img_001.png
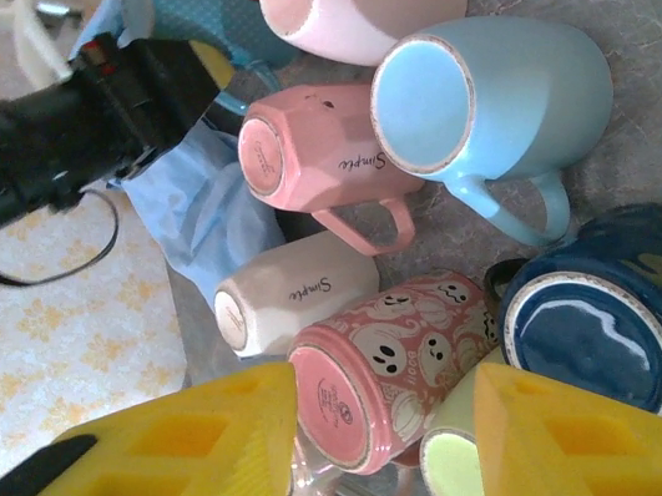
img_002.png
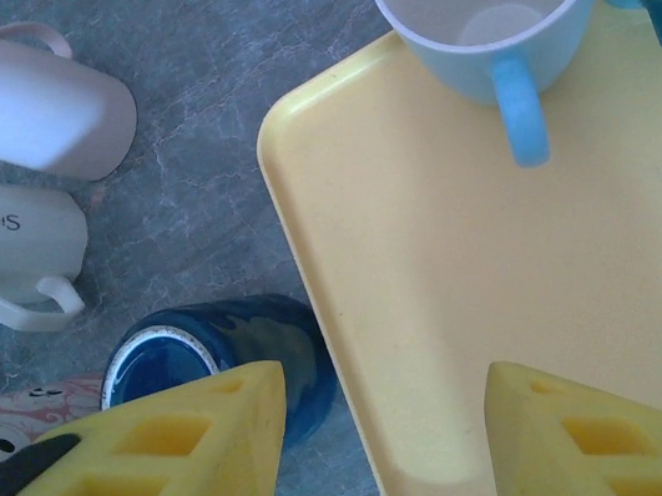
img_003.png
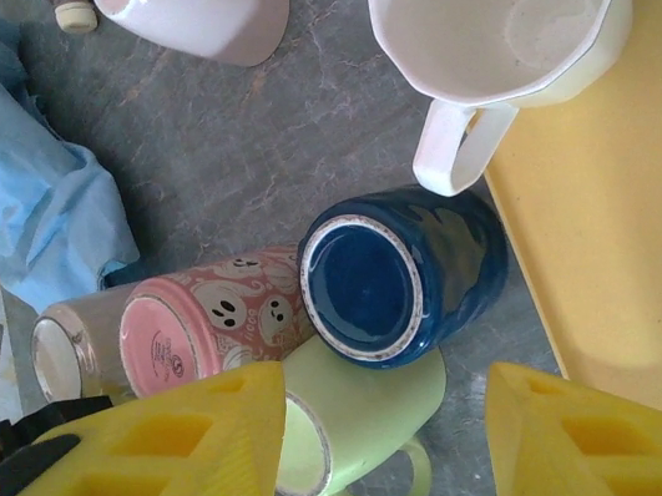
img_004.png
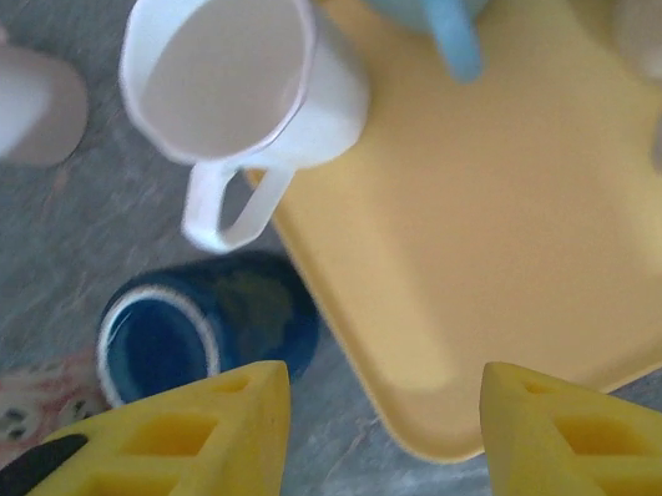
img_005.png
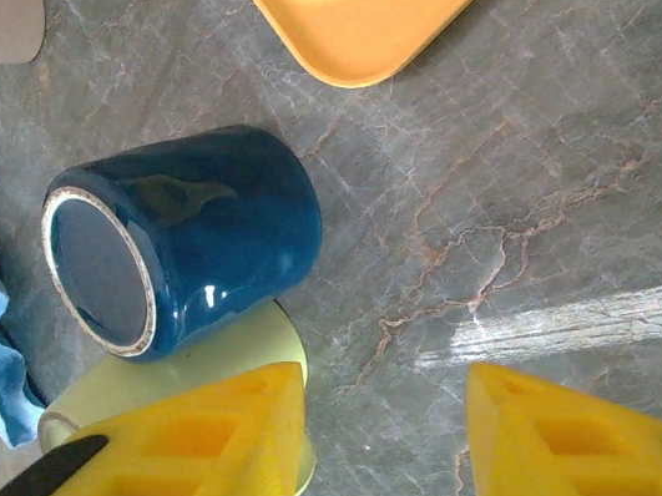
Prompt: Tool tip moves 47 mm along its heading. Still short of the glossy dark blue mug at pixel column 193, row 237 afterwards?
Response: Yep.

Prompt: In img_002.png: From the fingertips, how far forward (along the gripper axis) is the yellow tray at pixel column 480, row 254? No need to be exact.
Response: 150 mm.

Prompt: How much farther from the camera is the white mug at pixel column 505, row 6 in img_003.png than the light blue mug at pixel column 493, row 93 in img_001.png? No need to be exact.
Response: 57 mm.

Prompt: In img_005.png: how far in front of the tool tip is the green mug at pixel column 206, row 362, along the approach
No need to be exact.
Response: 101 mm.

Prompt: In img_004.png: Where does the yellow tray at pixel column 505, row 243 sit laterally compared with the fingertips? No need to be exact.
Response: Right by 64 mm.

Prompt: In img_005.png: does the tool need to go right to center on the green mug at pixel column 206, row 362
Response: Nope.

